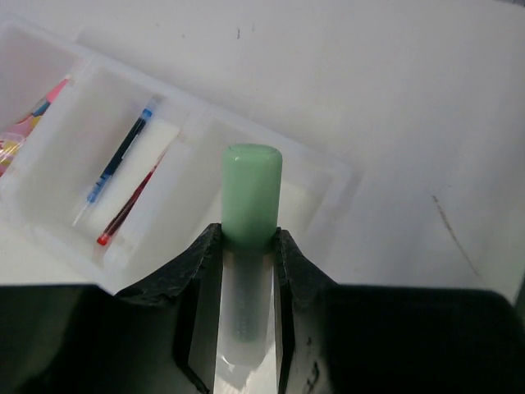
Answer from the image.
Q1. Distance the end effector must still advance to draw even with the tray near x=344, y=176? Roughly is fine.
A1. 7 cm

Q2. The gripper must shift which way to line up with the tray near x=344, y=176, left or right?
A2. Right

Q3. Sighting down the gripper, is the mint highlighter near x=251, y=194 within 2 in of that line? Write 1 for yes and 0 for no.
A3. 1

